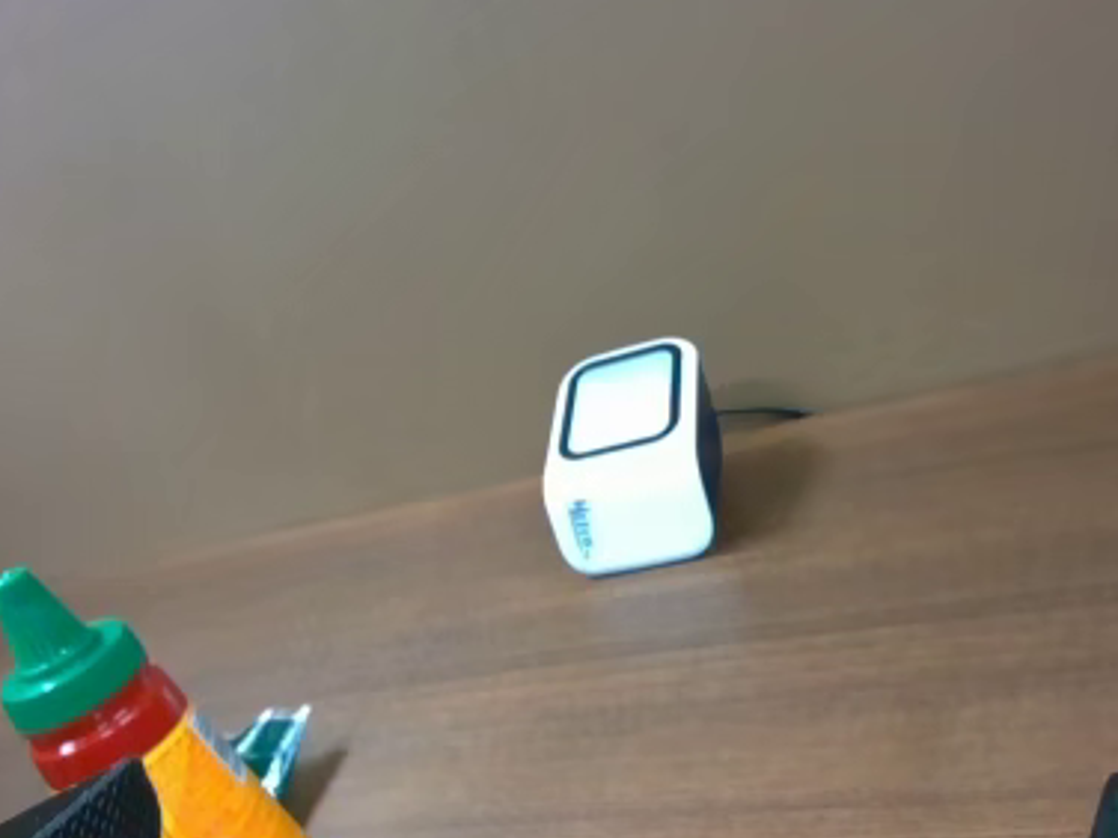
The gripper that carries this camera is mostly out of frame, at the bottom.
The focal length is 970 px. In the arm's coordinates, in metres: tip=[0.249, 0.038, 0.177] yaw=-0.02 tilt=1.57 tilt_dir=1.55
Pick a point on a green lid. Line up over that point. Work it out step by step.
Green lid: pixel (81, 658)
Spot straight below the gripper: below the picture
Offset right in the picture ≈ -0.186 m
Offset up in the picture ≈ 0.163 m
Picture right, in the arm's axes = (cos(yaw), sin(yaw)) = (cos(-0.02), sin(-0.02)) = (1.000, -0.020)
Picture up, in the arm's axes = (-sin(yaw), cos(yaw)) = (0.020, 1.000)
Move = offset right × picture right + offset up × picture up = -0.186 × (1.000, -0.020) + 0.163 × (0.020, 1.000) = (-0.183, 0.167) m
Target = tip + move = (0.249, 0.038) + (-0.183, 0.167) = (0.066, 0.205) m
Length of the move = √((-0.183)² + 0.167²) = 0.248 m
Lined up before the move (within 0.02 m)? 0.248 ≥ 0.02, so no
